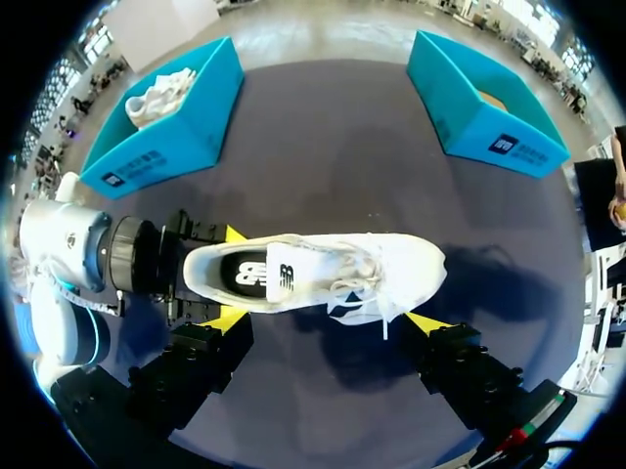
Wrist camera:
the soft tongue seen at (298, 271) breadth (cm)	4
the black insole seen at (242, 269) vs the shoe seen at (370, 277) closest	shoe
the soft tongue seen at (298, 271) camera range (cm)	16
